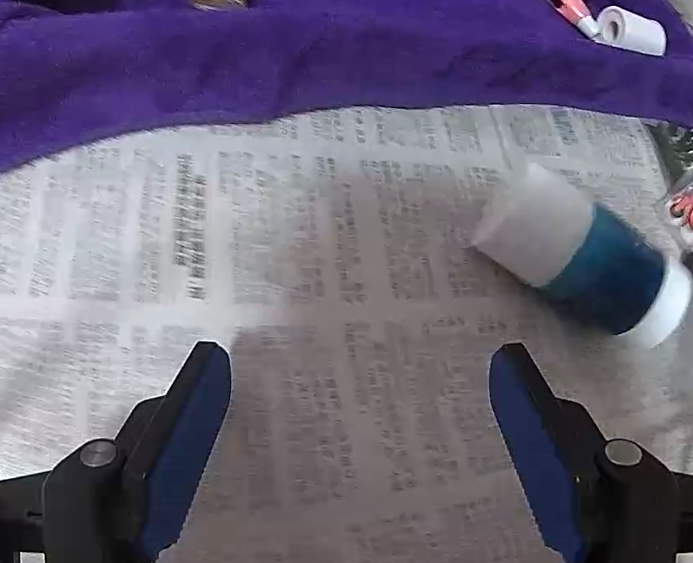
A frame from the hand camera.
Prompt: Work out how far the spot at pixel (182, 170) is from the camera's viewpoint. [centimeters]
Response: 15.2 cm

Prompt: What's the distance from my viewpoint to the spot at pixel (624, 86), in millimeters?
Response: 197 mm

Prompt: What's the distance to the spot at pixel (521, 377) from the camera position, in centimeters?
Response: 9.5 cm

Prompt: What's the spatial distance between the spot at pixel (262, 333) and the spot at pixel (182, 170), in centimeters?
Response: 5.7 cm

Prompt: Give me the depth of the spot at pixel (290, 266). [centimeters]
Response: 15.0 cm

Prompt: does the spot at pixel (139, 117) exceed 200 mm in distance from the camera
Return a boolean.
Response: false

